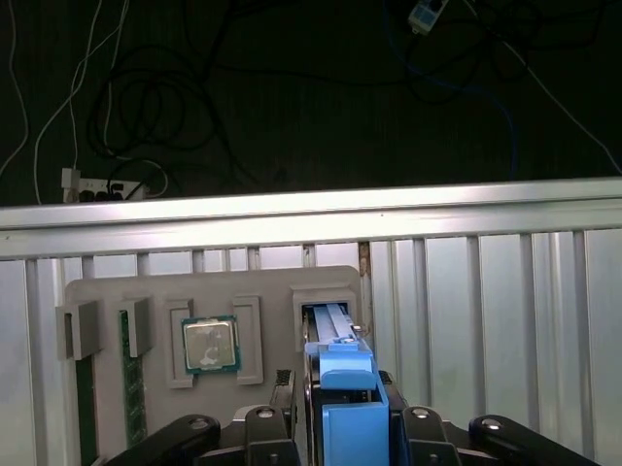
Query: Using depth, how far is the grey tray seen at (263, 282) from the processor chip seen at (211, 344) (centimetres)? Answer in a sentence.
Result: Going straight from the grey tray seen at (263, 282) to the processor chip seen at (211, 344) covers 5.4 cm.
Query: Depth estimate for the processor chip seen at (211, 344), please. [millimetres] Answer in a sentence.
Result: The processor chip seen at (211, 344) is at a depth of 256 mm.
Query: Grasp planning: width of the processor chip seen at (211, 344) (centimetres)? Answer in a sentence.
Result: The width across the processor chip seen at (211, 344) works out to 3.6 cm.
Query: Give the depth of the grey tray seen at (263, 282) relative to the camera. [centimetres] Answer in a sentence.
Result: The range from the camera to the grey tray seen at (263, 282) is 27.0 cm.
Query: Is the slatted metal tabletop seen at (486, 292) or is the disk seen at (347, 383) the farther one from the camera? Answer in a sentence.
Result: When the slatted metal tabletop seen at (486, 292) and the disk seen at (347, 383) are compared by camera distance, the farther is the slatted metal tabletop.
